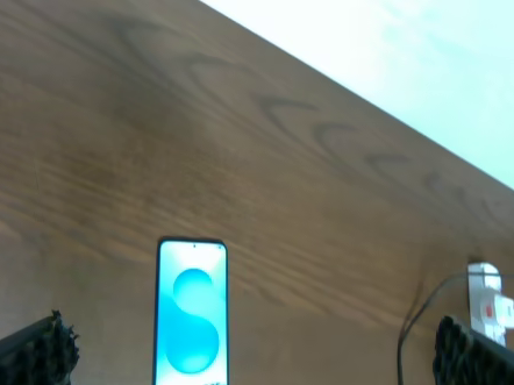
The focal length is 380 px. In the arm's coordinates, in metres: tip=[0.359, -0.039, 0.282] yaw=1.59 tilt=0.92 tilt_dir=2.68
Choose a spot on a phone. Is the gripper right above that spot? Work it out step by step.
Phone: pixel (192, 343)
Going straight down, the gripper lands at: (84, 336)
Gap right in the image ≈ 0.098 m
Gap up in the image ≈ -0.006 m
Image right, in the arm's axes = (cos(yaw), sin(yaw)) = (cos(1.59), sin(1.59)) = (-0.019, 1.000)
Image up, in the arm's axes = (-sin(yaw), cos(yaw)) = (-1.000, -0.019)
Move = gap right · image right + gap up · image up = 0.098 · (-0.019, 1.000) + (-0.006) · (-1.000, -0.019) = (0.004, 0.098) m
Goal = tip + move = (0.359, -0.039) + (0.004, 0.098) = (0.363, 0.059) m
Length of the move = √(0.004² + 0.098²) = 0.098 m
Lined up (within 0.02 m)? 0.098 ≥ 0.02, so no
